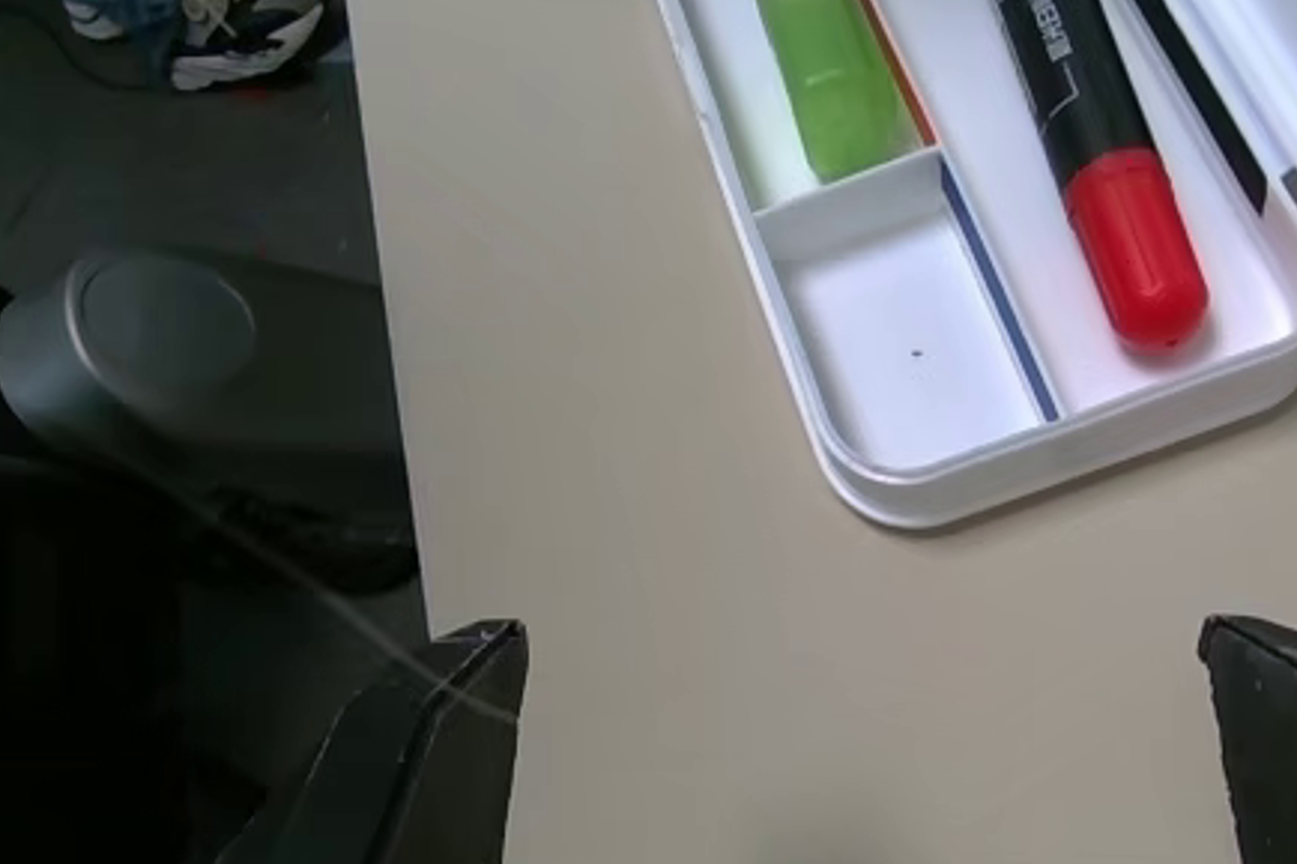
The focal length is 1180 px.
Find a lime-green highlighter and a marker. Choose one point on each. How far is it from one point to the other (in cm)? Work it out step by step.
Lime-green highlighter: pixel (841, 88), depth ≈ 21.2 cm
Marker: pixel (1122, 204), depth ≈ 19.7 cm
Difference in the image plane ≈ 5.3 cm
Depth difference = 21.2 - 19.7 = 1.5 cm
Straight-line distance = √(difference in the image plane² + depth difference²) = √(5.3² + 1.5²) = 5.5 cm
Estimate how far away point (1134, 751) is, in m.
0.18
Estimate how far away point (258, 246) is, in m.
1.25
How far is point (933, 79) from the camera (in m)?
0.23
